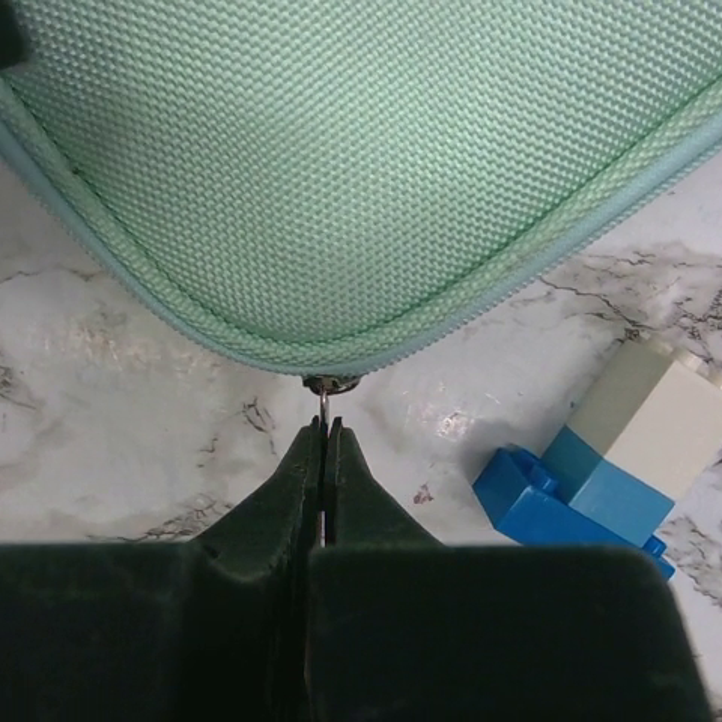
Would the blue block at [608, 495] go between two walls 0.3 inches apart?
(A) No (B) Yes
A
Guess how far the blue block at [608, 495] is from the lens.
(A) 57.2 inches (B) 7.5 inches (C) 14.8 inches (D) 29.1 inches
B
